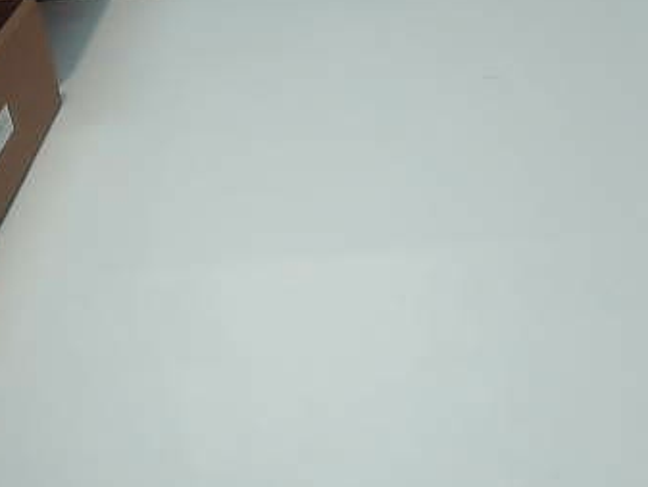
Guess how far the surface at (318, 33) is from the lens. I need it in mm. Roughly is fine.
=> Roughly 524 mm.
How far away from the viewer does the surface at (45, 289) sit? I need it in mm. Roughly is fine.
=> 342 mm.
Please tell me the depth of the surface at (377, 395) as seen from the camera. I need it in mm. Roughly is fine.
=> Roughly 283 mm.
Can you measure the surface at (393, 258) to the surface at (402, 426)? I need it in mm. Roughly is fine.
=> It comes to 85 mm.
